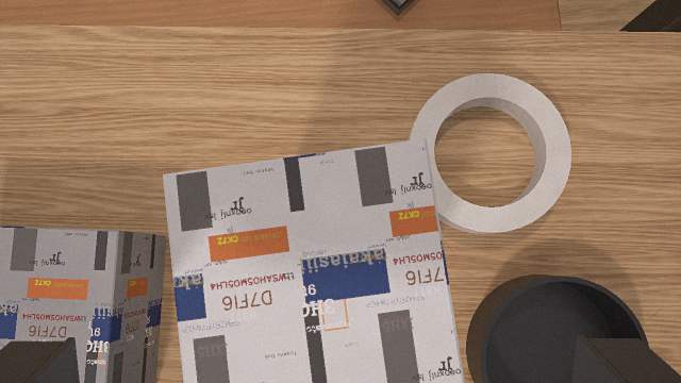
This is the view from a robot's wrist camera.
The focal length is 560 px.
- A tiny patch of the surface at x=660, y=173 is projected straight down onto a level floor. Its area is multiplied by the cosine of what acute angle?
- 0 deg
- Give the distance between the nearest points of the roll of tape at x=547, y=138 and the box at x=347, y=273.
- 0.03 metres
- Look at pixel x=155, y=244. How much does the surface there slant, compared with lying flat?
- 90 deg
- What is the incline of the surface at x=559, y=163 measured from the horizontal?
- 0 deg
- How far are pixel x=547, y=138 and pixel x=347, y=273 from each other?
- 0.27 metres
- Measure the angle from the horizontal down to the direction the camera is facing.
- 83 deg
